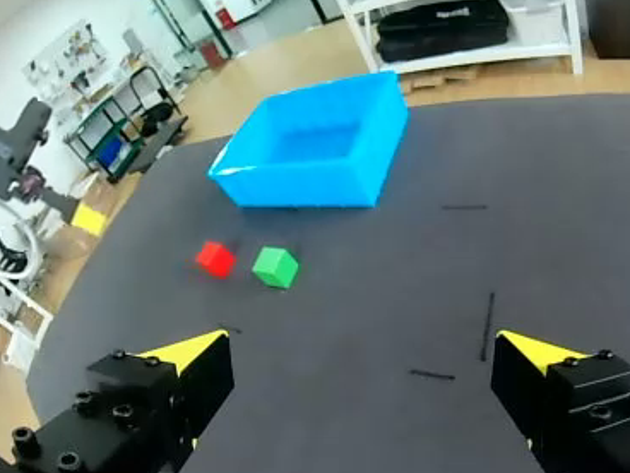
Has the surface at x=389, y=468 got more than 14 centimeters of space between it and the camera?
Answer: Yes.
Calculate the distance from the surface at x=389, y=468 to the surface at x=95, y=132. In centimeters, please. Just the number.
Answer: 462
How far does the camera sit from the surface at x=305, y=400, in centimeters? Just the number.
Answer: 29
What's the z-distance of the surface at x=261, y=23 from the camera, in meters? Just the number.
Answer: 3.65
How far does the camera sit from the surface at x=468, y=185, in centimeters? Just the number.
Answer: 34
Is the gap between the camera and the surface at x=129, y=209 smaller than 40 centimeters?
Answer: No.
